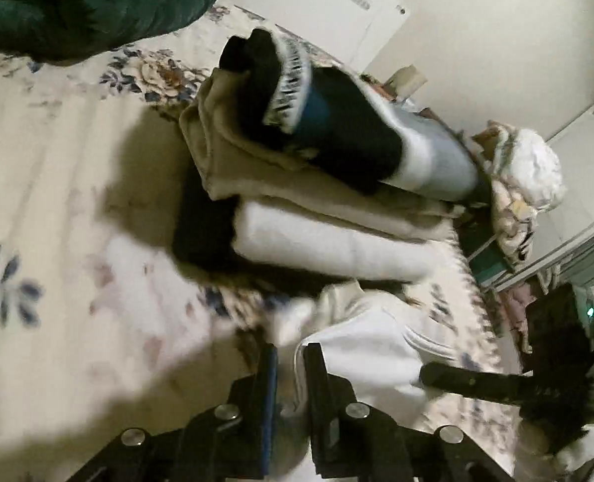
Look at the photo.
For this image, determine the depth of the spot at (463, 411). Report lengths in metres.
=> 0.357 m.
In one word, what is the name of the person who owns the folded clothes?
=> Unknown
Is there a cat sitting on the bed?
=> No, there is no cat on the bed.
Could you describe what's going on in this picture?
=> A black gripper is at a pale piece of cloth lying on a floral-patterned bed cover. Just beyond it is a stack of folded fabric in beige, white and black, with a patterned band on the top item. The room is dim, with pale walls and some blurry, bundled things in the background.
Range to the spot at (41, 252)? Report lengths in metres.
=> 0.165 m.
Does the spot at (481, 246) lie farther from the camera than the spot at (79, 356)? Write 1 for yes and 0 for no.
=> 1
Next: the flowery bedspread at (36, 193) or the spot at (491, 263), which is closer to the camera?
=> The flowery bedspread at (36, 193).
